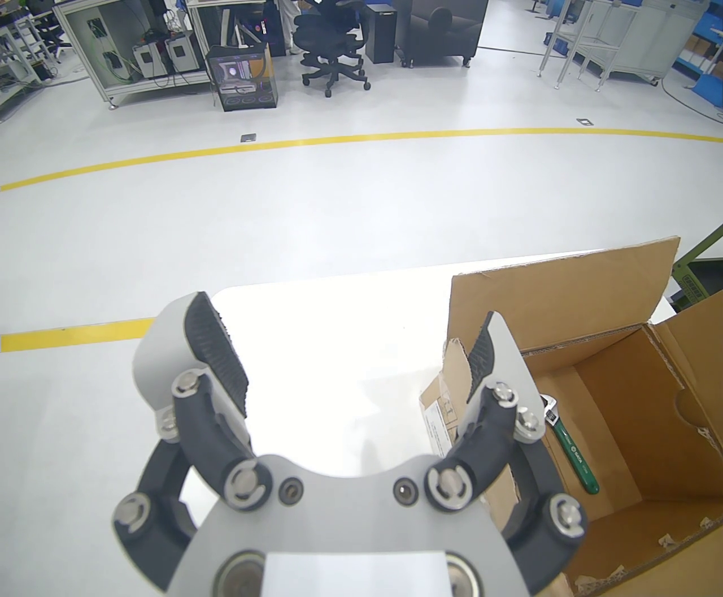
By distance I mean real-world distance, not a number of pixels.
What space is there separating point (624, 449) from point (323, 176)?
1.867m

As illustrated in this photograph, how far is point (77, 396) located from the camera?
3.374 ft

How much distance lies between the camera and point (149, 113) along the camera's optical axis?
2324mm

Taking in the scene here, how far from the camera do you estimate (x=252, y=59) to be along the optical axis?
207.1cm

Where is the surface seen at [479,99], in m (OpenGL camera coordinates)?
(1.201, 1.903, -2.422)

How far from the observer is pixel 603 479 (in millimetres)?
376

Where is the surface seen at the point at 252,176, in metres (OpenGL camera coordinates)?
(-0.666, 0.842, -1.784)

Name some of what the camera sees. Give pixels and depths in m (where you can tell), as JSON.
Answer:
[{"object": "aluminium-framed bench", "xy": [112, 51], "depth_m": 2.141}, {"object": "glass-sided computer tower", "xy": [242, 78]}, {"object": "black office chair", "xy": [332, 51], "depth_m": 2.299}, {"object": "black cabinet", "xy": [383, 36], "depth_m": 2.739}, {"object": "small dark floor plate", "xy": [247, 136], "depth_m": 2.058}]

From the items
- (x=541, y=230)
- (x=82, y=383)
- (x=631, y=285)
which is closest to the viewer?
(x=631, y=285)

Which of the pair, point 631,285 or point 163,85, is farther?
point 163,85

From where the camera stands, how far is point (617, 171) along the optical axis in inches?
73.36

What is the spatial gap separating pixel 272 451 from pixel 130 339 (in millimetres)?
1153

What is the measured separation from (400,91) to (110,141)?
259.4cm

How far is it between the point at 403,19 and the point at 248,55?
1.737 metres

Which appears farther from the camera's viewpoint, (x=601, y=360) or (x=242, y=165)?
(x=242, y=165)

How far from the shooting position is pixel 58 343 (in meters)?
1.153

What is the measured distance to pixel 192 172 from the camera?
1817 millimetres

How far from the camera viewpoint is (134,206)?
64.86 inches
